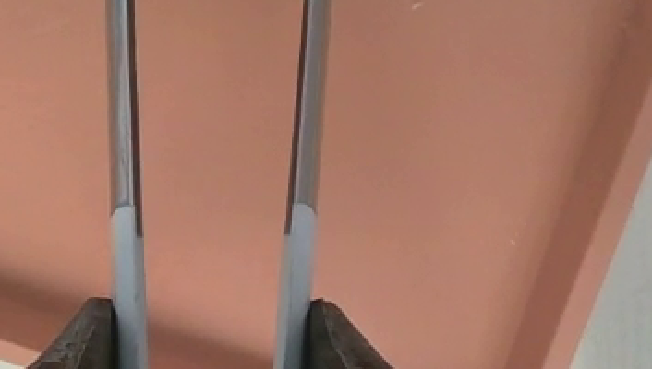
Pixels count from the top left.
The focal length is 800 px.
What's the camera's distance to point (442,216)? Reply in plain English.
Depth: 24.9 cm.
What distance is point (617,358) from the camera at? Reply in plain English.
About 27.3 cm from the camera.
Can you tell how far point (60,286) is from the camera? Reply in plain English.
Estimated at 25.1 cm.
